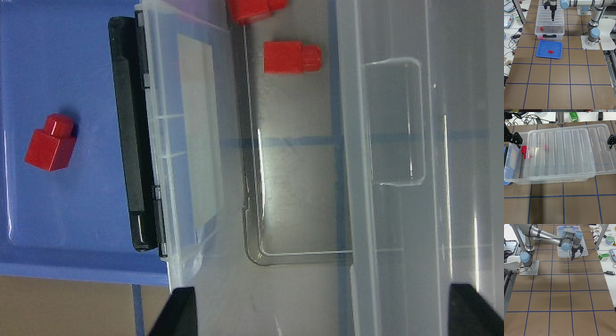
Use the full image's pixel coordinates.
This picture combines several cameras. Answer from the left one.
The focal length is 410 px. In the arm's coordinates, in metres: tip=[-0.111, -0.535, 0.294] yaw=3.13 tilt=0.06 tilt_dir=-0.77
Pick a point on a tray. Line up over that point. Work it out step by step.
Tray: pixel (54, 224)
Going straight down, the gripper lands at: (312, 178)
Offset right in the picture ≈ -0.300 m
Offset up in the picture ≈ -0.052 m
Picture right, in the arm's axes = (cos(yaw), sin(yaw)) = (cos(3.13), sin(3.13)) = (-1.000, 0.012)
Picture up, in the arm's axes = (-sin(yaw), cos(yaw)) = (-0.012, -1.000)
Move = offset right · picture right + offset up · picture up = -0.300 · (-1.000, 0.012) + (-0.052) · (-0.012, -1.000) = (0.301, 0.048) m
New position = tip + move = (-0.111, -0.535) + (0.301, 0.048) = (0.190, -0.487) m
Distance to move = √(0.301² + 0.048²) = 0.305 m
Lined up before moving (within 0.02 m)? 0.305 ≥ 0.02, so no
